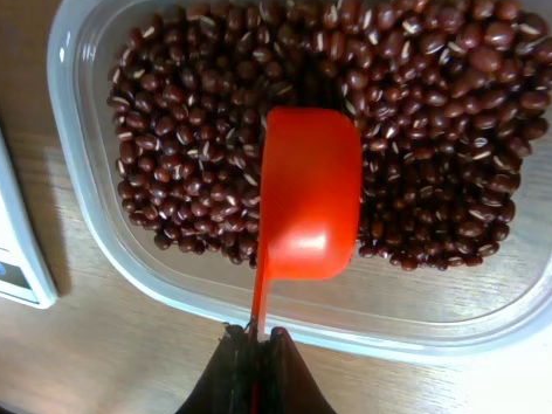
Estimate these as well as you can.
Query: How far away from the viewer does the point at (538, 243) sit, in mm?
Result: Roughly 165 mm.
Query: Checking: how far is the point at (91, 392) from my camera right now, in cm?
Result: It's about 35.3 cm away.
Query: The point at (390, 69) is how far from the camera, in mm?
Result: Close to 117 mm.
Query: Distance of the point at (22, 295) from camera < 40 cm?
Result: yes
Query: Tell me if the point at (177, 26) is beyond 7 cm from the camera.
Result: yes
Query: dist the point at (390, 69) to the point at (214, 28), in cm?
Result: My estimate is 5.6 cm.
